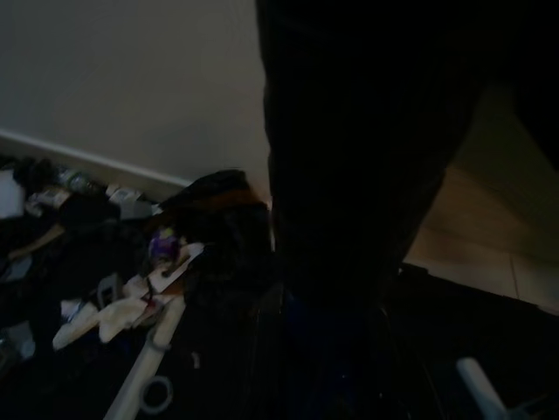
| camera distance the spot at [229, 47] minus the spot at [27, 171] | -16.0 cm |
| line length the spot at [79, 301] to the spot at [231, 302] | 20.6 cm |
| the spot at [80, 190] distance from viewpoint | 59.4 cm |
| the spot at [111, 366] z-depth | 43.4 cm |
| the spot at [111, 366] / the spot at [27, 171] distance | 36.2 cm |
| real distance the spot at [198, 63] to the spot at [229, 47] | 4.8 cm |
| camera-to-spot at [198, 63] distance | 43.6 cm |
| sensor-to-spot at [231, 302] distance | 48.3 cm |
